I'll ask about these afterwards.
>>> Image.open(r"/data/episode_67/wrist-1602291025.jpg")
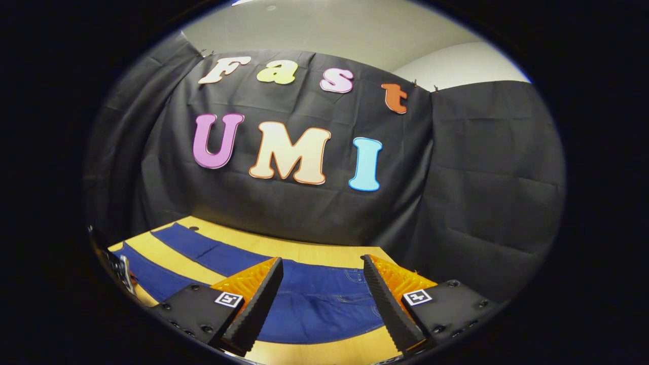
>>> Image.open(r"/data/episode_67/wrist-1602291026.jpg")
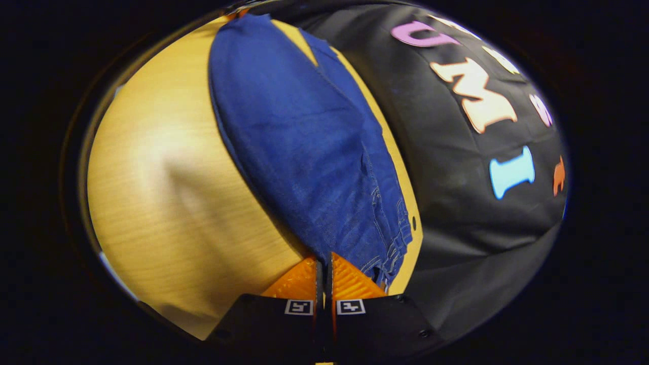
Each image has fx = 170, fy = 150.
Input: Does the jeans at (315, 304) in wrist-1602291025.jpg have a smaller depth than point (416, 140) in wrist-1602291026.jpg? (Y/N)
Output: Y
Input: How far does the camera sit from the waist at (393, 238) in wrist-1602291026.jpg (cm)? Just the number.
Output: 24.8
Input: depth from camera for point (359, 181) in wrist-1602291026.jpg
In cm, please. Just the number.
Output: 21.2
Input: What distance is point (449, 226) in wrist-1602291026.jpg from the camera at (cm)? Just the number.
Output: 52.3
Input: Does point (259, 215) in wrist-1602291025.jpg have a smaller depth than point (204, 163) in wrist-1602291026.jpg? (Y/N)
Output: N
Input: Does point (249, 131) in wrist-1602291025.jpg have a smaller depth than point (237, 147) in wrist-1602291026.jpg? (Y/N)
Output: N
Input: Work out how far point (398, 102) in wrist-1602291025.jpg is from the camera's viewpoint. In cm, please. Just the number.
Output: 86.1
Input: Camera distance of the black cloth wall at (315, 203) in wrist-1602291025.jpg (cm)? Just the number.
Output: 75.5
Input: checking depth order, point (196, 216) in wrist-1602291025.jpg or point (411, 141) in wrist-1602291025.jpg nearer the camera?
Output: point (196, 216) in wrist-1602291025.jpg
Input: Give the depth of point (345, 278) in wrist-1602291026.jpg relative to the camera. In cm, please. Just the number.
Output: 9.6
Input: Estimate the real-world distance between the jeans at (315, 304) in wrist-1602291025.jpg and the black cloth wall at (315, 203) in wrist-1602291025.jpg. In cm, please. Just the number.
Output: 51.3
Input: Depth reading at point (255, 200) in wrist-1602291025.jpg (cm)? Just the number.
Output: 70.8
